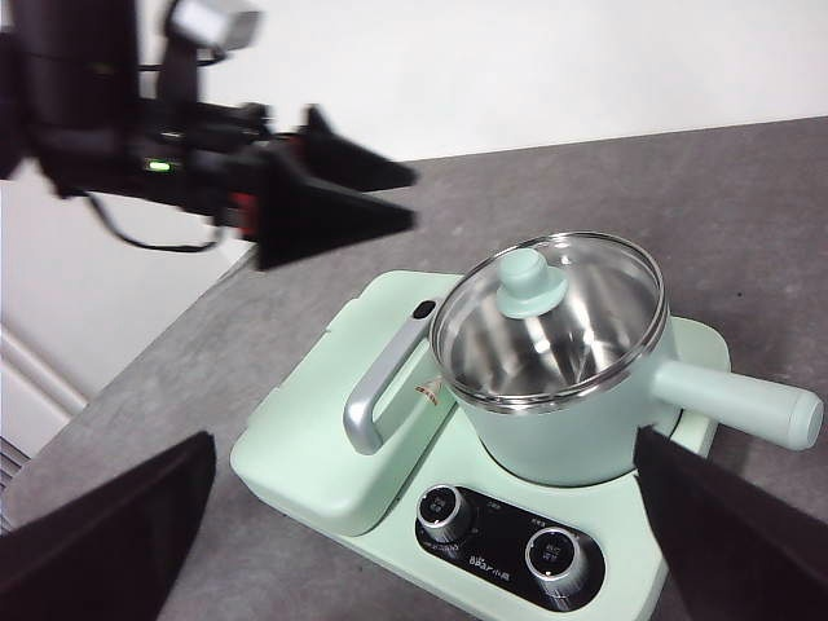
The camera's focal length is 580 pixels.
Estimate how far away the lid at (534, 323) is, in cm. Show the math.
True size ≈ 15.4 cm
Endpoints: (435, 353), (662, 286)
Size in pixels = √((662 - 435)² + (353 - 286)²) = 237 px
Distance from the camera = focal length · true size / size in pixels = 580 · 15.4 / 237 = 37.7 cm
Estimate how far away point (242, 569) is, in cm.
51.9
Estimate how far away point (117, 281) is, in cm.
144.2
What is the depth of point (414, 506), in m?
0.43
